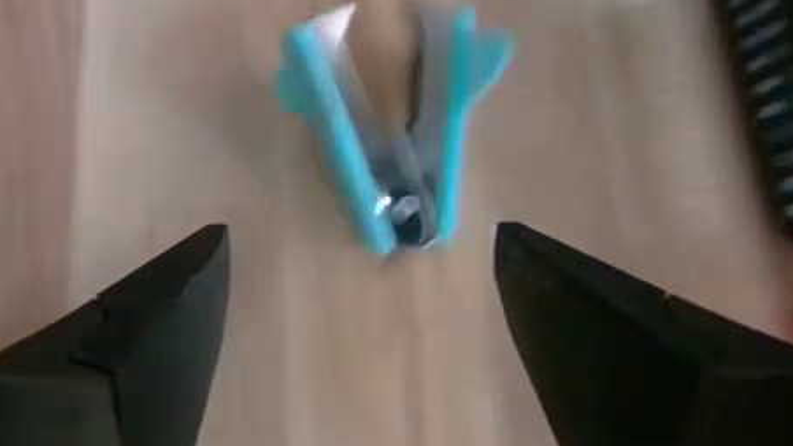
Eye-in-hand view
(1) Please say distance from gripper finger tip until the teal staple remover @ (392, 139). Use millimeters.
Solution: ~35 millimeters
